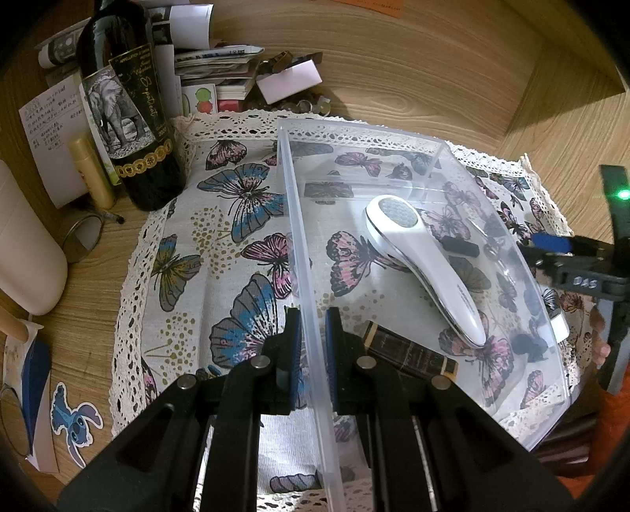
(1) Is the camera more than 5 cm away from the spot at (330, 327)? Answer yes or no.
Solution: Yes
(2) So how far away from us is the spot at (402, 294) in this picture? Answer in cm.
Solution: 18.1 cm
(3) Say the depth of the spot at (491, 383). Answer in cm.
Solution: 14.1 cm
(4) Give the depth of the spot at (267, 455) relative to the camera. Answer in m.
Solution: 0.104 m
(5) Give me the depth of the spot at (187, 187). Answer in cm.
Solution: 22.2 cm
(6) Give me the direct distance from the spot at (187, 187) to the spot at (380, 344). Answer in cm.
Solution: 23.1 cm
